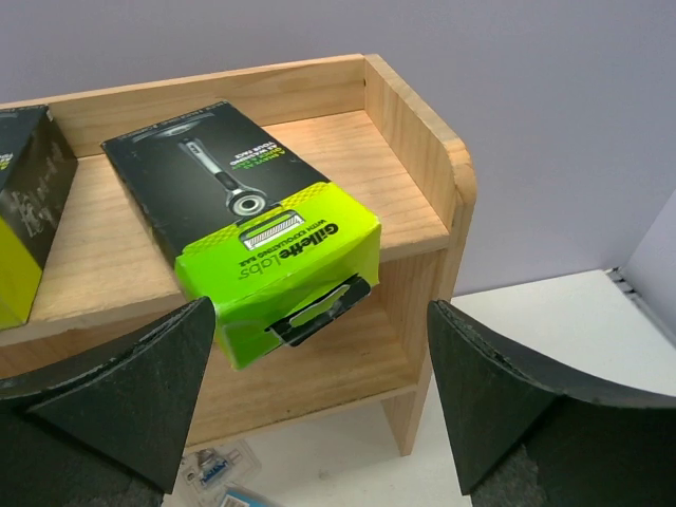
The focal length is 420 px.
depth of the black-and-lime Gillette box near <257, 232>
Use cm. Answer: 21.5
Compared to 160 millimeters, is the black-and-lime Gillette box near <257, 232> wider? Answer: No
